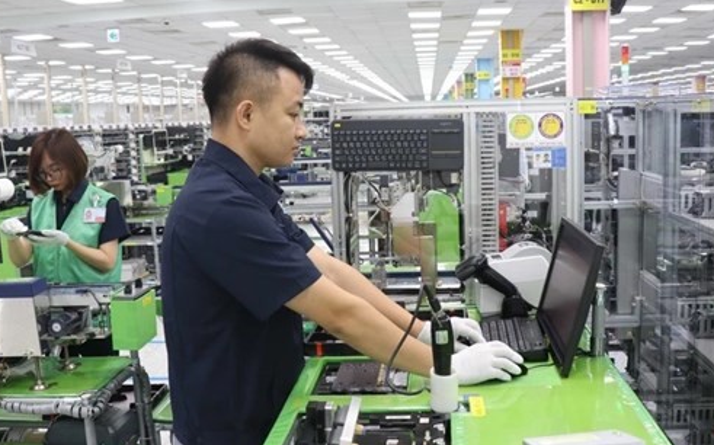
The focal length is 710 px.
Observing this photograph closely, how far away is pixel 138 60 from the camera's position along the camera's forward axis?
52.3ft

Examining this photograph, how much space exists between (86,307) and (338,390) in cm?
141

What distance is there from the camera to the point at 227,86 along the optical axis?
174cm

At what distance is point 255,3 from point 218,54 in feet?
27.3

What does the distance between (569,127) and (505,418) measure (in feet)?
5.04

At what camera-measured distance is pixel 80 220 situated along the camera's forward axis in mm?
3434

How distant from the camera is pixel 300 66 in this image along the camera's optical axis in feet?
5.88

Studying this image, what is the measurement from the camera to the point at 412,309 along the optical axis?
2.70 m

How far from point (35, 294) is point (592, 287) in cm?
200

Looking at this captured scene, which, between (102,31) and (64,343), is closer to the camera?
(64,343)

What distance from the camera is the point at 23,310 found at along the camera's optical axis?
8.74 feet

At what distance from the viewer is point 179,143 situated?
12.4 metres

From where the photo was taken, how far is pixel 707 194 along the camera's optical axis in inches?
132

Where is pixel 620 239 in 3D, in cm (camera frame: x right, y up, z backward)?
(159, -10, -421)

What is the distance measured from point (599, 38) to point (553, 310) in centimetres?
777

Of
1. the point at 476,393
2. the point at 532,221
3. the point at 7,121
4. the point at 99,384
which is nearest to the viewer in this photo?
the point at 476,393

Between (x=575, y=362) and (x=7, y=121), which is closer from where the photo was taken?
(x=575, y=362)

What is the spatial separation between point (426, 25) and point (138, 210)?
6127 millimetres

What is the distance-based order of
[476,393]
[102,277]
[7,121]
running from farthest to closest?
[7,121] → [102,277] → [476,393]

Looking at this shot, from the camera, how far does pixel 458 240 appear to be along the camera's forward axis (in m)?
3.40

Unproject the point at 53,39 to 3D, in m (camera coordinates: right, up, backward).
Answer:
(-5.21, 3.13, -12.34)

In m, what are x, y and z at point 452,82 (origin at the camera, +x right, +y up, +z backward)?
(3.57, 5.20, -26.11)

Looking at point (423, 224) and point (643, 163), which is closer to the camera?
point (423, 224)
